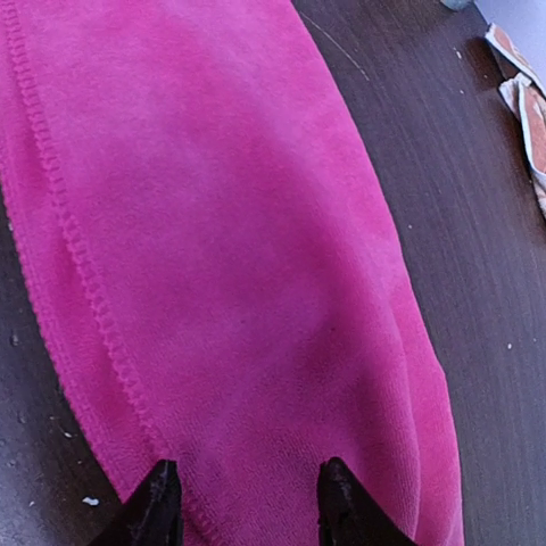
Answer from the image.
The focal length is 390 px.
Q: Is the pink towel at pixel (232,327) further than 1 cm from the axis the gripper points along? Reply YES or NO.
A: YES
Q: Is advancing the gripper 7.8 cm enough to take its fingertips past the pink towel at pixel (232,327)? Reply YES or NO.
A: YES
